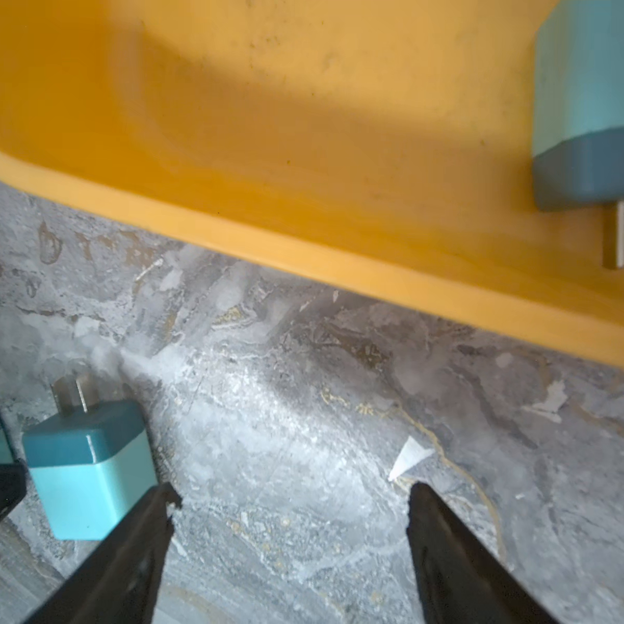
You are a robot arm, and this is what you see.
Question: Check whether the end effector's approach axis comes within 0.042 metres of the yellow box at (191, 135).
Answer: no

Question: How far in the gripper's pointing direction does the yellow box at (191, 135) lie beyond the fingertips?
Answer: roughly 8 centimetres

